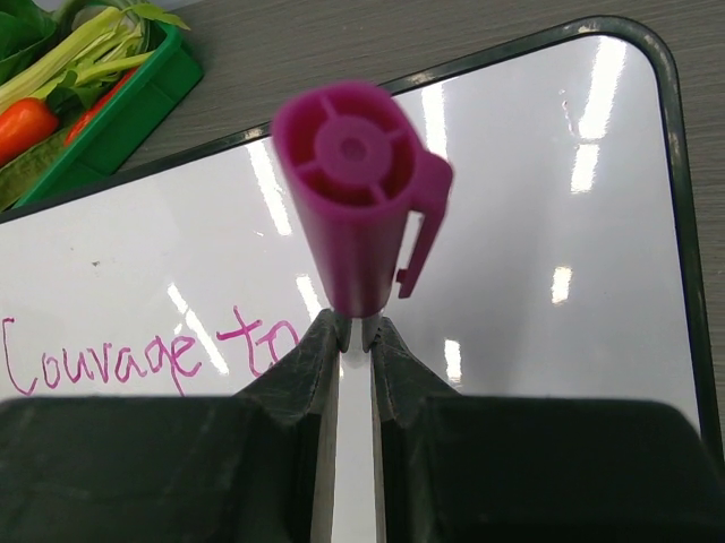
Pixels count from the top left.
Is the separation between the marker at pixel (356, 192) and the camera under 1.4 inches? no
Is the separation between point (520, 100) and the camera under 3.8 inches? no
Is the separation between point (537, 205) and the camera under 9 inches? yes
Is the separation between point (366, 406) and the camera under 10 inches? yes
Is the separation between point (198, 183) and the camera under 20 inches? yes
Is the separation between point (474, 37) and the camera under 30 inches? yes
